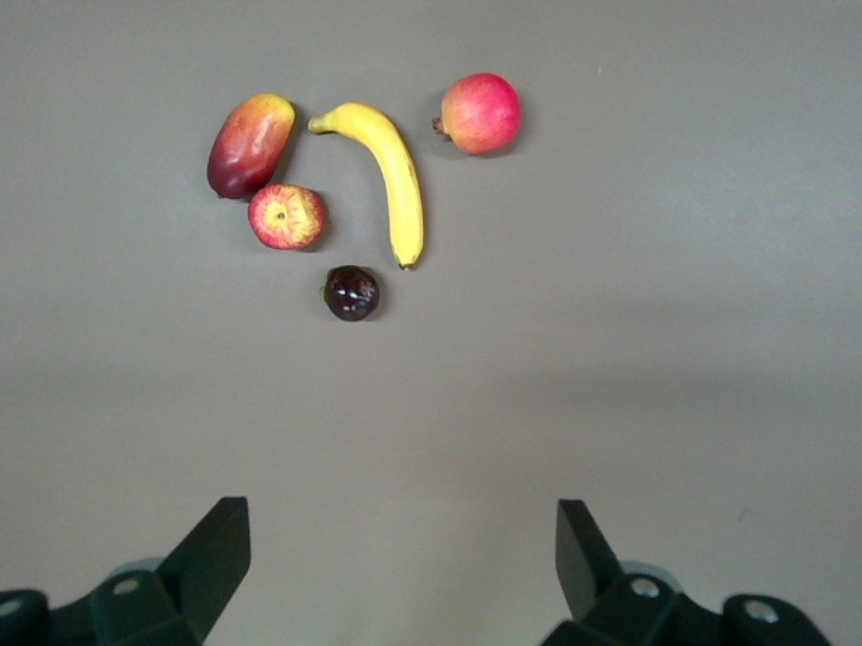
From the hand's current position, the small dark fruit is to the left.
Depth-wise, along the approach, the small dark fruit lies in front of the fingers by 39.2 cm.
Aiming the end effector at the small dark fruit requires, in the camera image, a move up.
